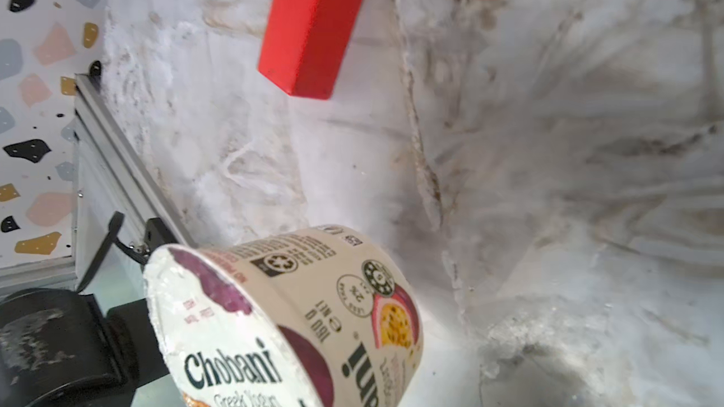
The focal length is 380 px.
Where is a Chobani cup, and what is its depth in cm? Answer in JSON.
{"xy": [287, 318], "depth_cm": 8.4}
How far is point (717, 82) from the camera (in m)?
0.109
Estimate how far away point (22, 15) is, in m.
0.371
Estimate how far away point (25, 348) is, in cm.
22.3
